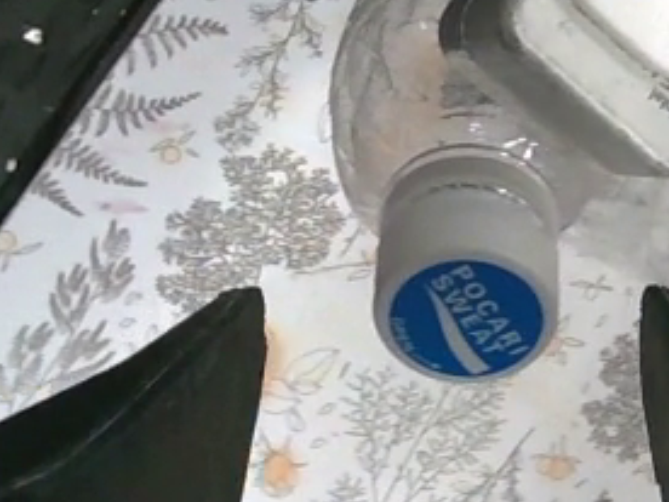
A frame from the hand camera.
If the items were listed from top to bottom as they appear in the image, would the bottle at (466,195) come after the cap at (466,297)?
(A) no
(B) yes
A
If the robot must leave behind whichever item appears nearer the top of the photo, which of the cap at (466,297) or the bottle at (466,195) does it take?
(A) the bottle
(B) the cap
B
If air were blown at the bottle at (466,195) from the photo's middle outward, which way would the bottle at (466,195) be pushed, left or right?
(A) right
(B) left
A
